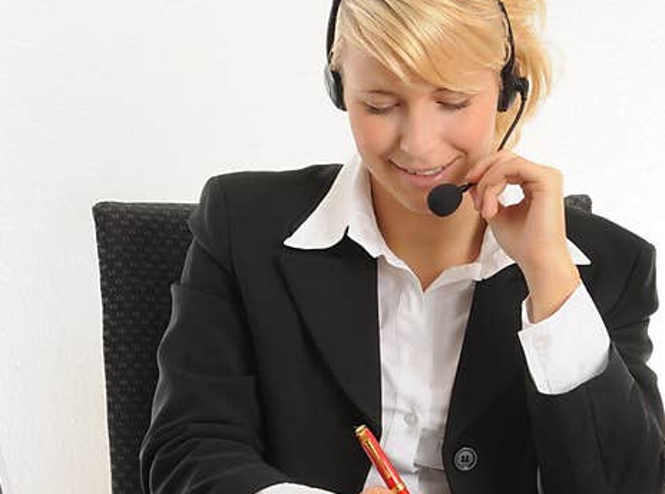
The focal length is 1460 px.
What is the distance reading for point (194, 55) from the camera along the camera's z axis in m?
2.26

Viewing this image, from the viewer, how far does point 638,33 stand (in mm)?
2305

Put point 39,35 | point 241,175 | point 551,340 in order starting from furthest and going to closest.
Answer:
point 39,35, point 241,175, point 551,340

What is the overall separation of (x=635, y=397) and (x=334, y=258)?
0.37 m

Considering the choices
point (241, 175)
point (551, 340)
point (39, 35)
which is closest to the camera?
point (551, 340)

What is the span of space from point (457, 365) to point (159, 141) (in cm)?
89

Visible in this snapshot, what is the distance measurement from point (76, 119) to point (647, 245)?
3.31ft

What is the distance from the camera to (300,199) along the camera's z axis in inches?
65.1

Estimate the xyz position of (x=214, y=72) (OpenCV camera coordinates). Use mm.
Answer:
(-183, -270, 2267)

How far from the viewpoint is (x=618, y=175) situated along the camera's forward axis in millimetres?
2318

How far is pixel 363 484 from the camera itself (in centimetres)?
155

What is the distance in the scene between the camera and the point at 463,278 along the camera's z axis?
60.9 inches

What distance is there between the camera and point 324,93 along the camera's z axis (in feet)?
7.39

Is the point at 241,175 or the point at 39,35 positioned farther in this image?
the point at 39,35

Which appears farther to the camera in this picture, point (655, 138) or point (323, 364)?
point (655, 138)

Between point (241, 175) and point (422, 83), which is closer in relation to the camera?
point (422, 83)

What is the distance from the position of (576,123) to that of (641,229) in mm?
198

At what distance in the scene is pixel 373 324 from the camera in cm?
153

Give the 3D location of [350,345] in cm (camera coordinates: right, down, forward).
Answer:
(2, 10, 152)

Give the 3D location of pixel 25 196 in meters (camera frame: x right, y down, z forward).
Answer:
(-0.48, -0.08, 2.27)

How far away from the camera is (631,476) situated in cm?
139

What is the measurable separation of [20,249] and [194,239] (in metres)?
0.70

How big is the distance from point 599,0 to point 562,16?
0.20ft
